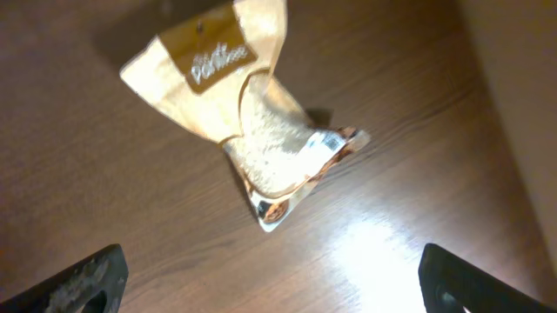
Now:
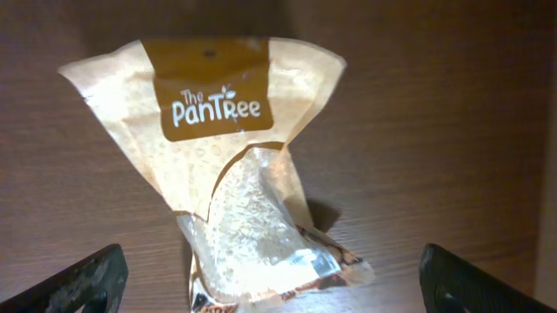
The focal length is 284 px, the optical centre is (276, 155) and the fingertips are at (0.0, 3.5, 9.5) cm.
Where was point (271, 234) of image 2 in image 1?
[289, 137]
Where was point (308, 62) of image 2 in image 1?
[262, 7]
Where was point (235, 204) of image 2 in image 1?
[257, 127]
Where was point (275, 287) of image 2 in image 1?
[307, 172]
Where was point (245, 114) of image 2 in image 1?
[238, 56]
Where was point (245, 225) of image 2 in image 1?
[269, 139]
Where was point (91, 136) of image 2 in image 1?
[142, 125]
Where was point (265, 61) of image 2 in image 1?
[235, 20]
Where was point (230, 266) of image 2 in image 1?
[271, 171]
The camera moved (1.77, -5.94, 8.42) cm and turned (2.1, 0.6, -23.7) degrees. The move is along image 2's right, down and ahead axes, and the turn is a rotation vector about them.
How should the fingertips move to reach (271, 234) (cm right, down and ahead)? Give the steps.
Same point in image 1: (289, 137)
Lens distortion: small
Corrected for the turn = (289, 137) rotated by (-2.1, -0.6, 23.7) degrees = (290, 153)
Parallax in y = 153 - 234 = -81 px
Pixels from centre = 153 - 155 = -2 px
Depth = (focal length * move down - pixels from centre * move ahead) / parallax = (284 * (-5.94) - (-2) * 8.42) / (-81) = (-1686.96 - (-16.84)) / (-81) = -1670.12 / (-81) = 20.6 cm
Right of the camera = (x - centre x) * depth / focal length = (271 - 276) * 20.6 / 284 = -0.4 cm
Down from the camera = (y - centre y) * depth / focal length = (234 - 155) * 20.6 / 284 = 5.7 cm
From the fingertips = (right, down, depth) - fingertips = (-0.4, 5.7, 20.6) - (0.0, 3.5, 9.5) = (-0.4, 2.2, 11.1) cm
Between the fingers? no
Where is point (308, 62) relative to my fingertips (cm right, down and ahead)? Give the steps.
Same point in image 1: (262, 7)
Lens distortion: small
Corrected for the turn = (262, 7) rotated by (-2.1, -0.6, 23.7) degrees = (317, 26)
Parallax in y = 26 - 62 = -36 px
Pixels from centre = 26 - 155 = -129 px
Depth = (focal length * move down - pixels from centre * move ahead) / parallax = (284 * (-5.94) - (-129) * 8.42) / (-36) = (-1686.96 - (-1086.18)) / (-36) = -600.78 / (-36) = 16.7 cm
Right of the camera = (x - centre x) * depth / focal length = (308 - 276) * 16.7 / 284 = 1.9 cm
Down from the camera = (y - centre y) * depth / focal length = (62 - 155) * 16.7 / 284 = -5.5 cm
From the fingertips = (right, down, depth) - fingertips = (1.9, -5.5, 16.7) - (0.0, 3.5, 9.5) = (1.9, -9.0, 7.2) cm
Between the fingers? no
